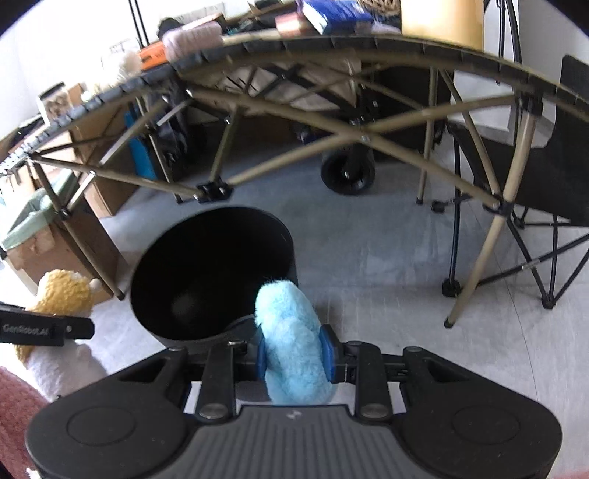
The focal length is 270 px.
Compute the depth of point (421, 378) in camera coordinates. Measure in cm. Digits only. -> 6.8
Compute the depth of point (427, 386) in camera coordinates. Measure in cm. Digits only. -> 6.3
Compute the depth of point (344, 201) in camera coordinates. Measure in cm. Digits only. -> 82.1
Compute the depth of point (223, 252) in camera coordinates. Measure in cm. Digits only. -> 44.4
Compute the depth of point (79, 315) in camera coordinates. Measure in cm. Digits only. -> 17.9
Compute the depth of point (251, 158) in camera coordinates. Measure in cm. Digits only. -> 109.4
